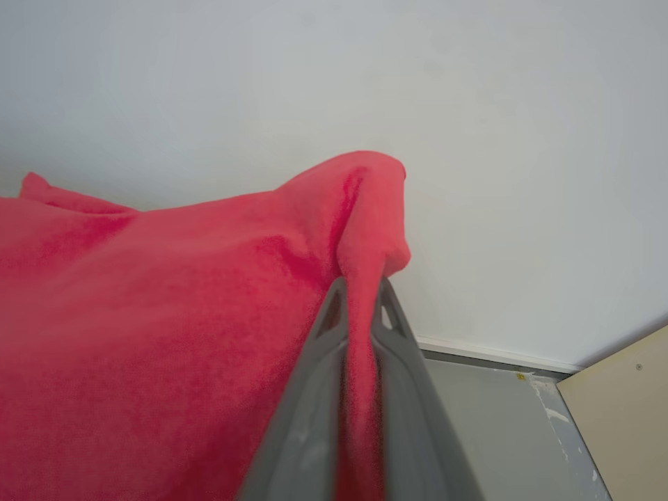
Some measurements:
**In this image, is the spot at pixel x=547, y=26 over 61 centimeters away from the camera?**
no

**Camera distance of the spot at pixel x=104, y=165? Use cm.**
35.8 centimeters

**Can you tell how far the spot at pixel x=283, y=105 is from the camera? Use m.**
0.320 meters

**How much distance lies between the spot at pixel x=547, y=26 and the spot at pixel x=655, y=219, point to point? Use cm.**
31.1 centimeters

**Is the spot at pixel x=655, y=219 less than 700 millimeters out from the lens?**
yes

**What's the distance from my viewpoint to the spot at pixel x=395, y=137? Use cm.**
33.7 centimeters

